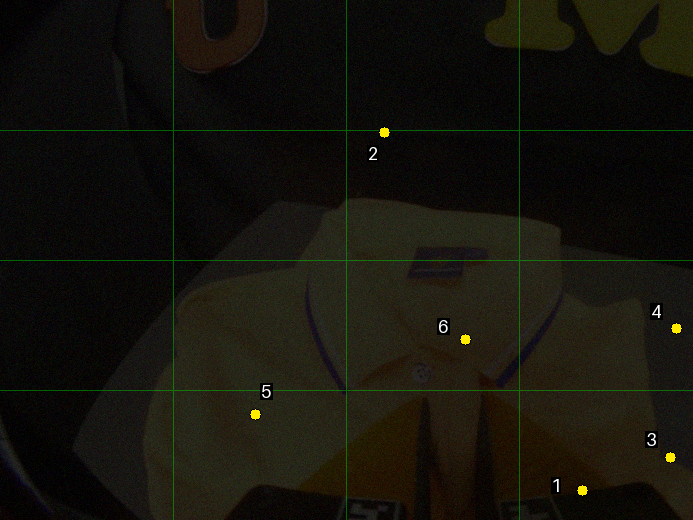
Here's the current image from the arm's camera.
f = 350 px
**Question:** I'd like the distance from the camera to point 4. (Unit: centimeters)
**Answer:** Approx. 13.4 centimetres

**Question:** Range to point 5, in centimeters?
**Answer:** Approx. 14.6 centimetres

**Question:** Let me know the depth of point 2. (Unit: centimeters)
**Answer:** Approx. 52.2 centimetres

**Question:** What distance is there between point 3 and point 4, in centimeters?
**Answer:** Approx. 9.8 centimetres

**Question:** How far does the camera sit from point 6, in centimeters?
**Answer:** Approx. 14.9 centimetres

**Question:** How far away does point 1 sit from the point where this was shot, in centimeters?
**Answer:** Approx. 5.5 centimetres

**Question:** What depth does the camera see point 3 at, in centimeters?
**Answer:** Approx. 8.0 centimetres

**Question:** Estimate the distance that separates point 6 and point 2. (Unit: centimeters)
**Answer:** Approx. 46.2 centimetres

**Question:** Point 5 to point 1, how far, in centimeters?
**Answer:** Approx. 13.8 centimetres

